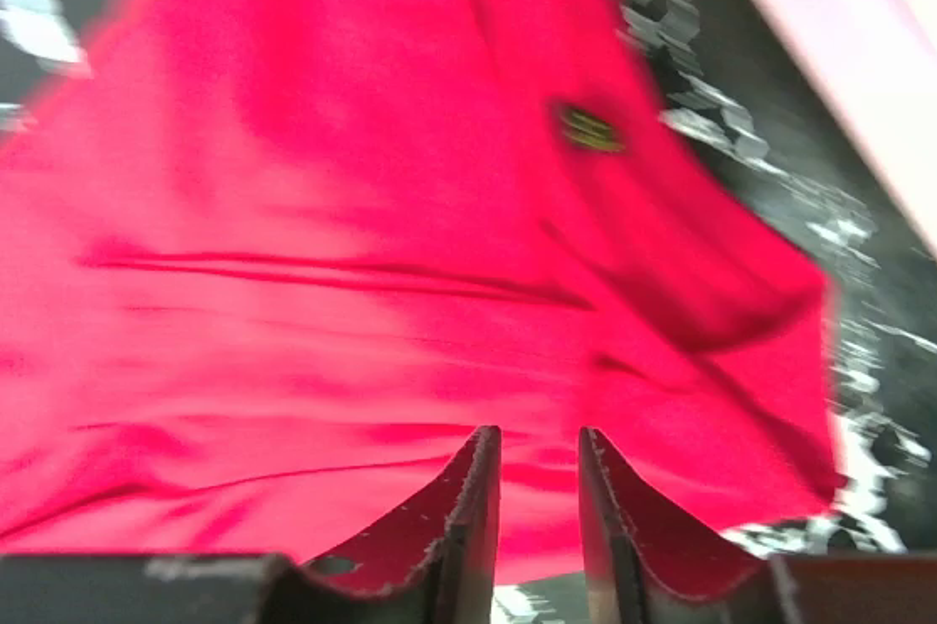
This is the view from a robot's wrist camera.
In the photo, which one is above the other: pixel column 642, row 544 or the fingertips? The fingertips
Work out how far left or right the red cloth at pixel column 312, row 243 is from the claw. Left: 74 millimetres
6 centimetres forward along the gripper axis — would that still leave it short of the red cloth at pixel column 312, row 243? Yes
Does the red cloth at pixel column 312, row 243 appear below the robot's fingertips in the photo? No
